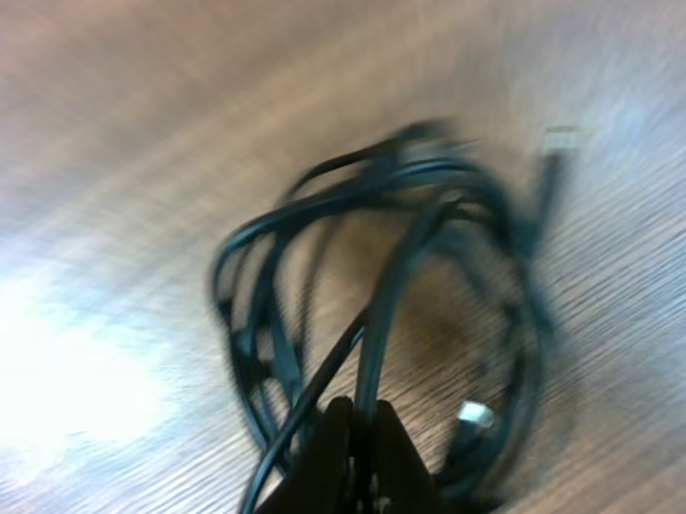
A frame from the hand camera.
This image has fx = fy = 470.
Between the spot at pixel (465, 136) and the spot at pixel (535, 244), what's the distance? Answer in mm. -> 55mm.
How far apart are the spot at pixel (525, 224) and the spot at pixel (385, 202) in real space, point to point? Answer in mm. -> 61mm.
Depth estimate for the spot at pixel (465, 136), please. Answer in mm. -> 190mm.
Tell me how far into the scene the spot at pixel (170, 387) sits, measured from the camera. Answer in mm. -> 186mm.
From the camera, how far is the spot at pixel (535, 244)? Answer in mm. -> 193mm.
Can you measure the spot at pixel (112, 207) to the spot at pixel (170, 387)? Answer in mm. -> 74mm.
